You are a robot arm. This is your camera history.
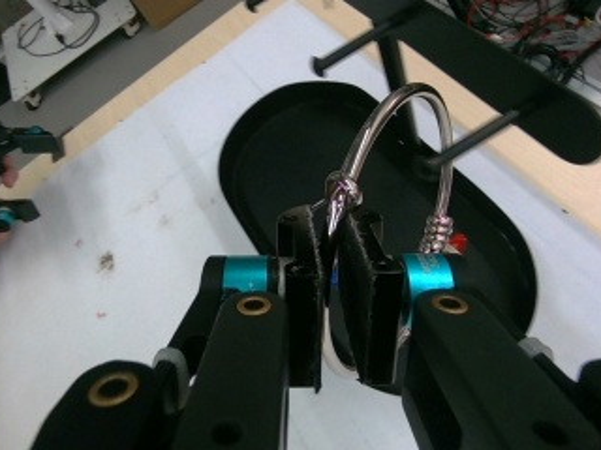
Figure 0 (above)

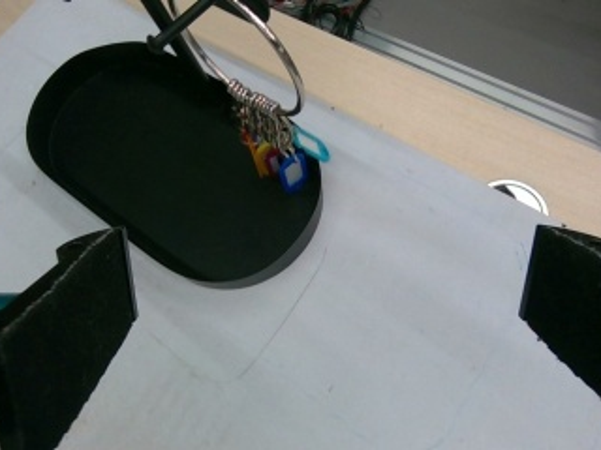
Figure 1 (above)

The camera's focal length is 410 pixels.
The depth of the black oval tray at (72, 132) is 15.3 inches.
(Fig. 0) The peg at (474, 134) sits 5.1 inches from the camera.
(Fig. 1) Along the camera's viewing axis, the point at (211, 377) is 11.6 inches out.
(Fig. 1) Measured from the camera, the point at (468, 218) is 12.2 inches away.
